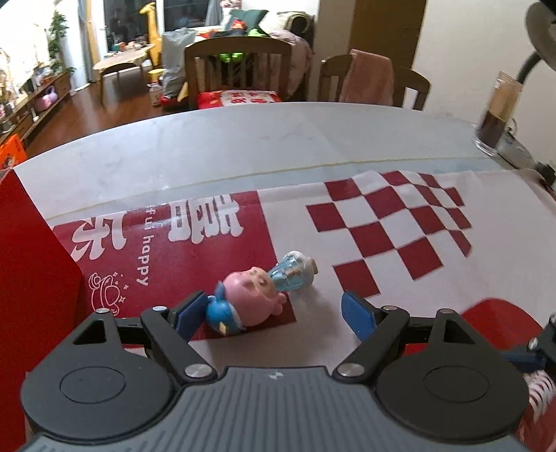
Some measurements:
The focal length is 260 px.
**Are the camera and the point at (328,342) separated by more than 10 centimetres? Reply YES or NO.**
YES

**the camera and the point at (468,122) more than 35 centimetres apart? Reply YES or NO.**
YES

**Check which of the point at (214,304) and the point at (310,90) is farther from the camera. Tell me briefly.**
The point at (310,90) is further.

